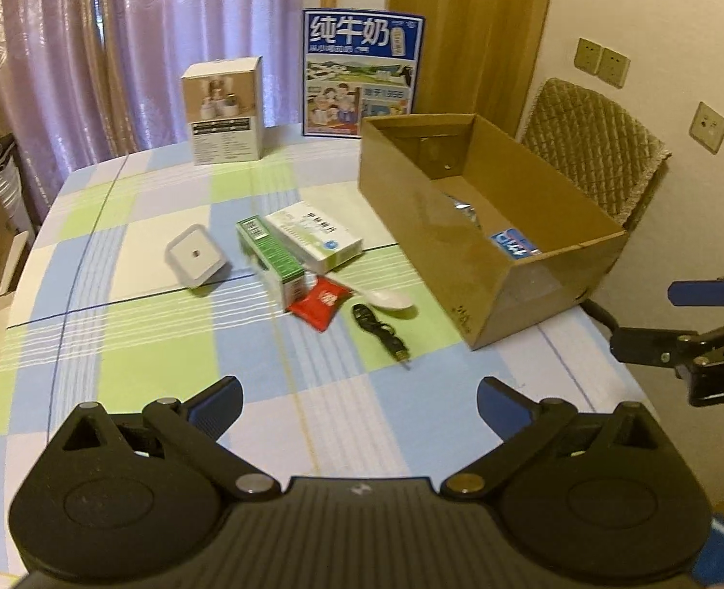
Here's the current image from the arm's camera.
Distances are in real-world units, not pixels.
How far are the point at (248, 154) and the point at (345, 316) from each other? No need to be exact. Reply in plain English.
Measured point to point, the point at (248, 154) and the point at (345, 316) are 41 centimetres apart.
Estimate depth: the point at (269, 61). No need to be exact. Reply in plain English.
Relative to the camera, the point at (269, 61) sits at a depth of 126 centimetres.
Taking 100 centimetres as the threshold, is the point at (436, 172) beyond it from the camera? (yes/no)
no
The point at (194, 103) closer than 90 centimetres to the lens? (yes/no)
yes
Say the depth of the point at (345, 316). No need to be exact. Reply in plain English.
The camera sees the point at (345, 316) at a depth of 41 centimetres.
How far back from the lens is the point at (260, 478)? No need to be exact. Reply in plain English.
From the viewpoint of this photo, the point at (260, 478) is 6 centimetres away.
